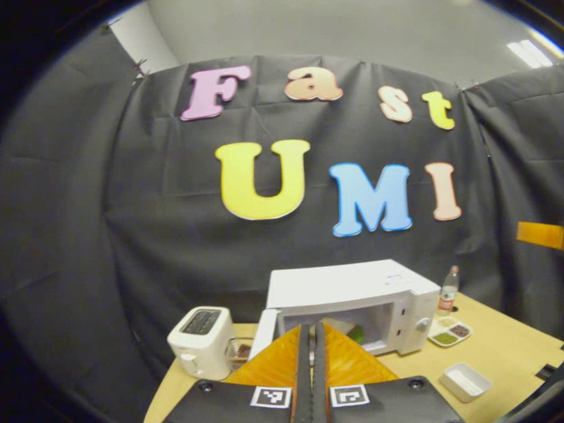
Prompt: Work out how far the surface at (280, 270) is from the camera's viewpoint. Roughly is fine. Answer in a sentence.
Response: The distance from the camera to the surface at (280, 270) is 72 centimetres.

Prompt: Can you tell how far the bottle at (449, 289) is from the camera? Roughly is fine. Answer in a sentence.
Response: The bottle at (449, 289) appears at a camera distance of 59 centimetres.

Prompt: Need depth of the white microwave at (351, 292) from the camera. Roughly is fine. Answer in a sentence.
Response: Looking through the camera, the white microwave at (351, 292) is about 47 centimetres away.

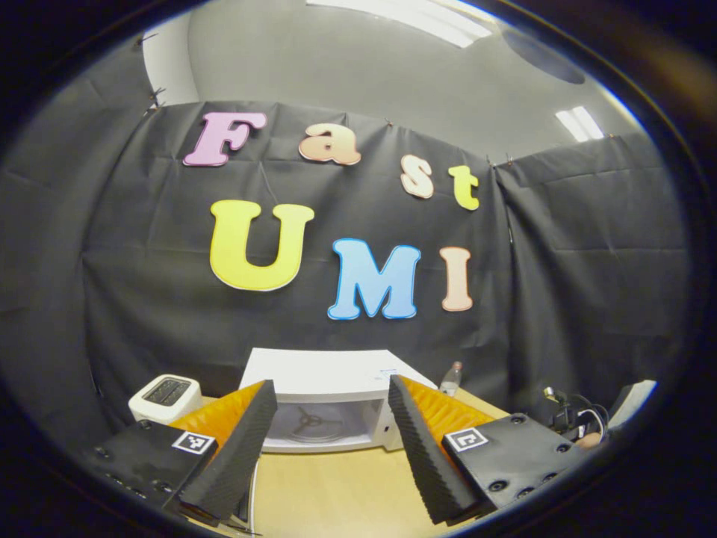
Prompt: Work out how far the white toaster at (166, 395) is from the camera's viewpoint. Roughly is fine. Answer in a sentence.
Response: The distance from the camera to the white toaster at (166, 395) is 34 centimetres.

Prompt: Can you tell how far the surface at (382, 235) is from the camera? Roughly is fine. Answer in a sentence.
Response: The surface at (382, 235) appears at a camera distance of 90 centimetres.

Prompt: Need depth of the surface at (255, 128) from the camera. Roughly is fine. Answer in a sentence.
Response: Looking through the camera, the surface at (255, 128) is about 77 centimetres away.

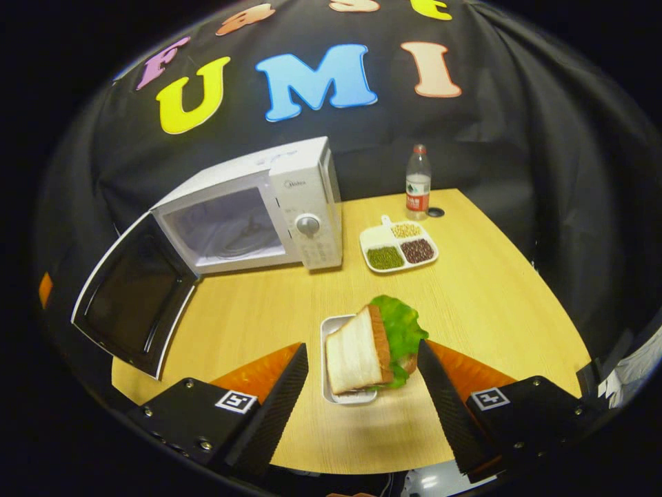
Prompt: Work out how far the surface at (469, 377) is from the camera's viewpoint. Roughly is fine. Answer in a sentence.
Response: The distance from the camera to the surface at (469, 377) is 8 centimetres.

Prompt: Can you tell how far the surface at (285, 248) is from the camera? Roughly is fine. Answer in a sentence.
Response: The surface at (285, 248) appears at a camera distance of 47 centimetres.

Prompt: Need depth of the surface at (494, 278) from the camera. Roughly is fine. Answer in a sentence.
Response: Looking through the camera, the surface at (494, 278) is about 34 centimetres away.

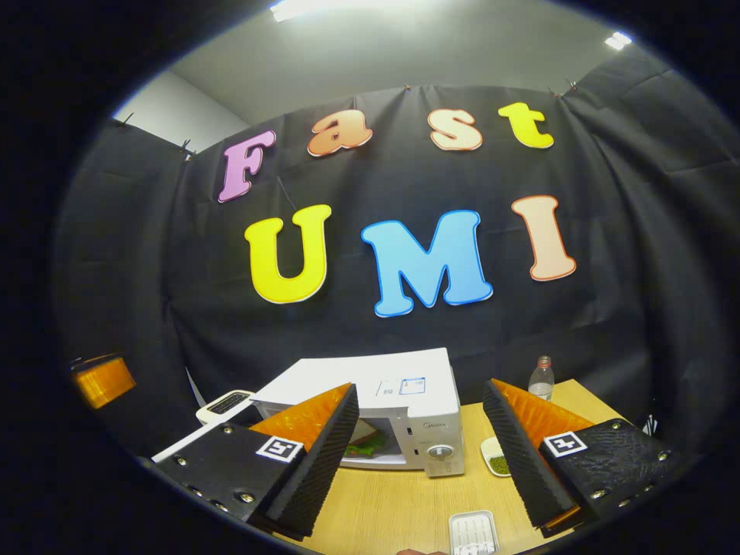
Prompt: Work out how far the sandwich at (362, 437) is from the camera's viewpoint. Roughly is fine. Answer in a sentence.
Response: The distance from the camera to the sandwich at (362, 437) is 46 centimetres.

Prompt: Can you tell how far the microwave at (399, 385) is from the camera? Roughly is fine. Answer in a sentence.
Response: The microwave at (399, 385) appears at a camera distance of 40 centimetres.

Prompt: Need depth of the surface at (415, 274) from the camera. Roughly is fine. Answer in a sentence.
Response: Looking through the camera, the surface at (415, 274) is about 66 centimetres away.

